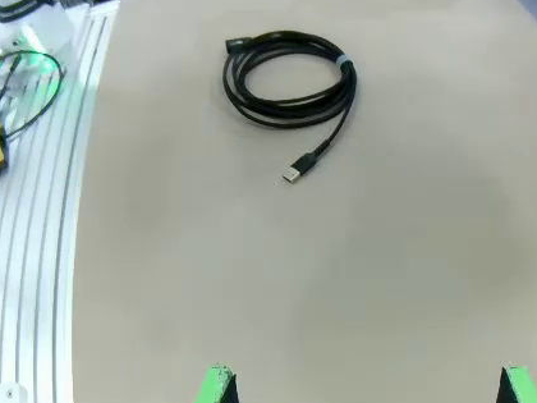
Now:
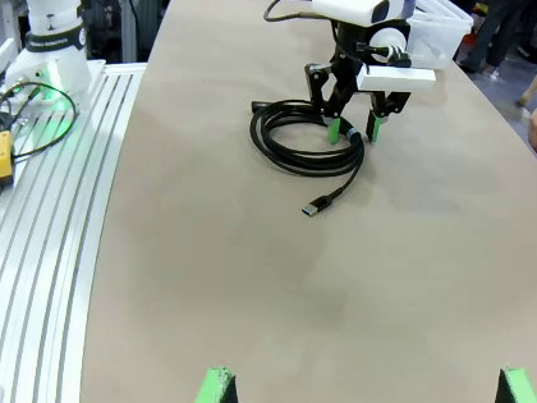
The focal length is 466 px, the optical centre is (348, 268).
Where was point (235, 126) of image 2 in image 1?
[209, 74]
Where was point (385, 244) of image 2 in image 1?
[380, 206]
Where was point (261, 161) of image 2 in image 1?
[237, 117]
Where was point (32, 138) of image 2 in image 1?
[22, 111]
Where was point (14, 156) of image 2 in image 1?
[6, 137]
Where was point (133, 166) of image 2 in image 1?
[102, 149]
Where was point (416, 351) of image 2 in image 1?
[412, 342]
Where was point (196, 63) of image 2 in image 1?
[168, 1]
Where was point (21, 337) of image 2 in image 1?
[34, 333]
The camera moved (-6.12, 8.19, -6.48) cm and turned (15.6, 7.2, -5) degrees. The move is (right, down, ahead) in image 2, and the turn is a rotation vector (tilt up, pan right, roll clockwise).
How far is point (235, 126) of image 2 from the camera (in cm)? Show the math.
In image 1: (209, 74)
Lens distortion: too large to triangulate
Depth ≈ 57.3 cm
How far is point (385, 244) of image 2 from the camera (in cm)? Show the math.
In image 1: (380, 206)
Lens distortion: small
With the camera's turn undone = (380, 206) rotated by (-15.6, -7.2, 5) degrees = (321, 334)
Shift in y = 334 − 244 = 90 px
Pixels from centre = 334 − 268 = 66 px
Depth = (focal length × move down − pixels from centre × move ahead) / shift = (466 × 8.19 − 66 × (-6.48)) / 90 = (3816.54 − (-427.68)) / 90 = 4244.22 / 90 = 47.2 cm
